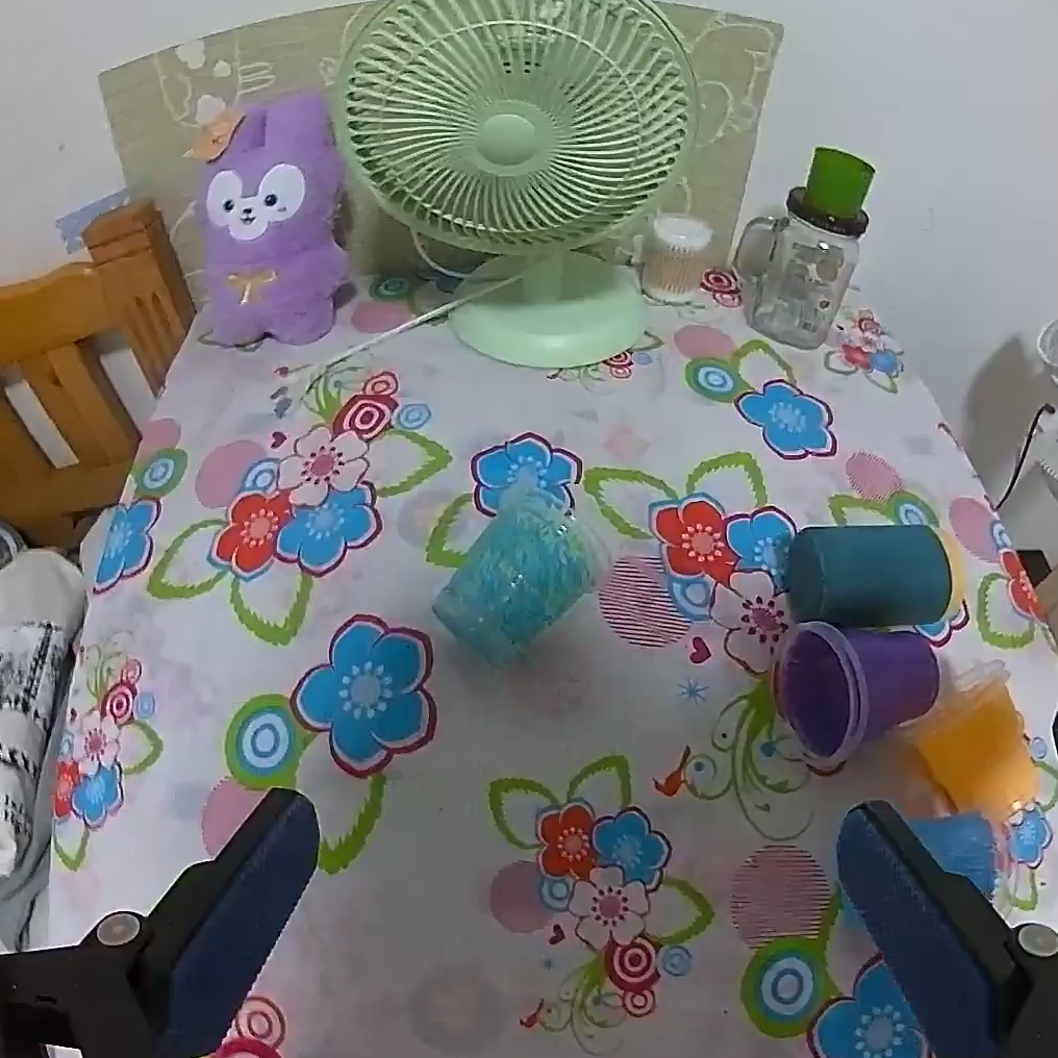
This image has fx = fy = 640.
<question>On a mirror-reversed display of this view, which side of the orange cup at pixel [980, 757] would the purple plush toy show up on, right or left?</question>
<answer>right</answer>
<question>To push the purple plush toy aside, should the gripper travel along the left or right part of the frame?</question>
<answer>left</answer>
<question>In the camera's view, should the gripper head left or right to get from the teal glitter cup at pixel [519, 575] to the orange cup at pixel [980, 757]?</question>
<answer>right</answer>
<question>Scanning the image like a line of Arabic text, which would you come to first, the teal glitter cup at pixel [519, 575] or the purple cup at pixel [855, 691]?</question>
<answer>the purple cup</answer>
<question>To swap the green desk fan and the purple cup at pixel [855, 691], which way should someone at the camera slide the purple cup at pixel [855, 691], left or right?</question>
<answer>left</answer>
